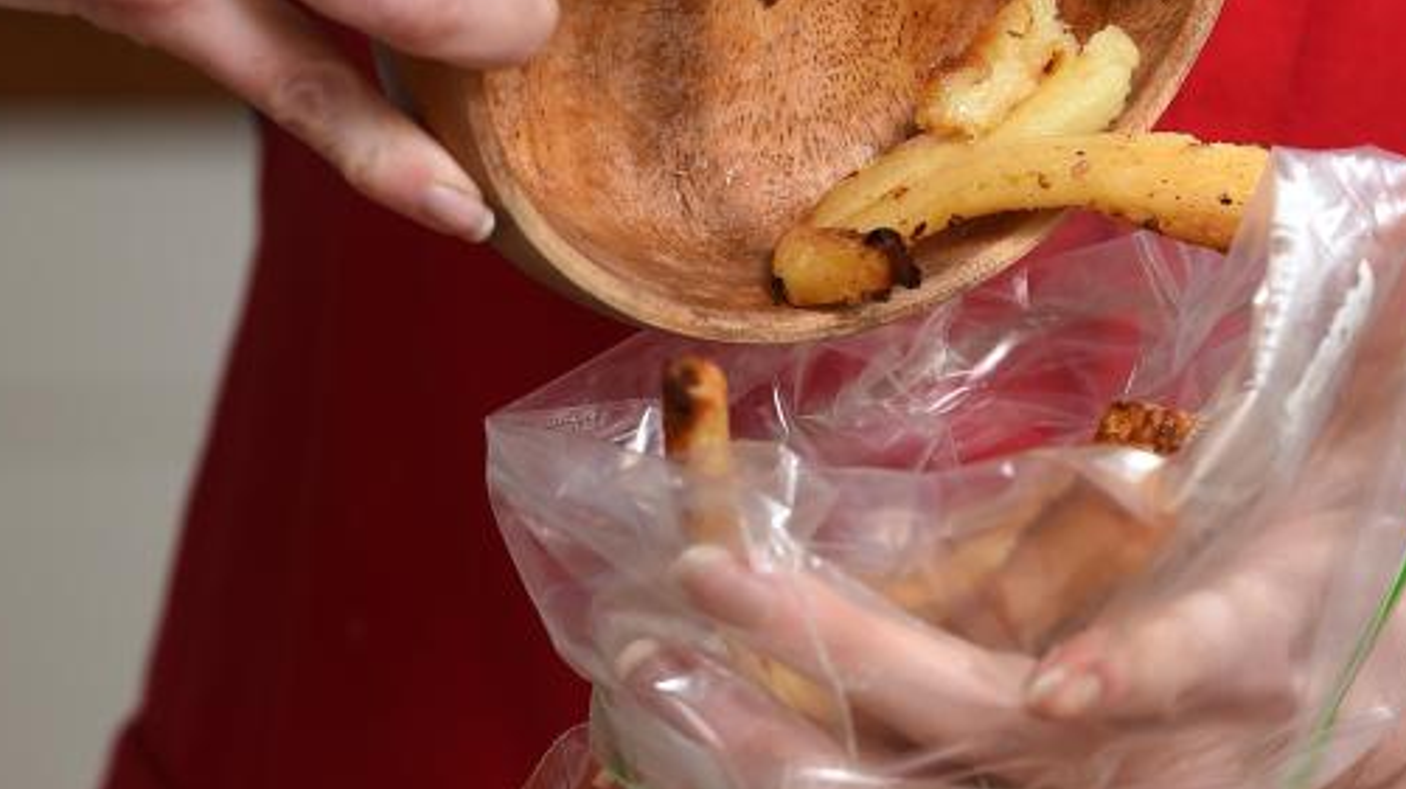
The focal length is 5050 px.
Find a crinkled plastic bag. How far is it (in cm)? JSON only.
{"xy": [1020, 565], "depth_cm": 80.6}
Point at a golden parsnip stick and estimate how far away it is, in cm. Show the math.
Position in the image: (1081, 183)
Endpoints: (865, 206), (1261, 178)
Apparent span = √((1261 − 865)² + (206 − 178)²) = 397 px
Actual span ≈ 6.4 cm
Distance = focal length × actual span ÷ apparent span = 5050 × 6.4 ÷ 397 = 81.4 cm
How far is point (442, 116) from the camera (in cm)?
78.8
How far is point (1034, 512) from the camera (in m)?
0.81
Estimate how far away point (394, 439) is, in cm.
102.6
